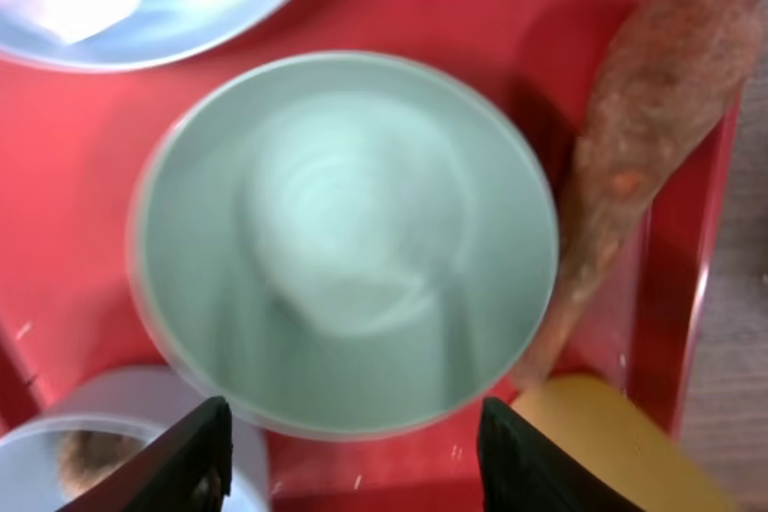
To move the carrot located at <684, 50> farther from the middle of the picture, which way would it have to go, right or left?
right

If the gripper's lateral error is its position minus the carrot located at <684, 50>'s, with leftward positive in the camera view, is that error negative or positive?
positive

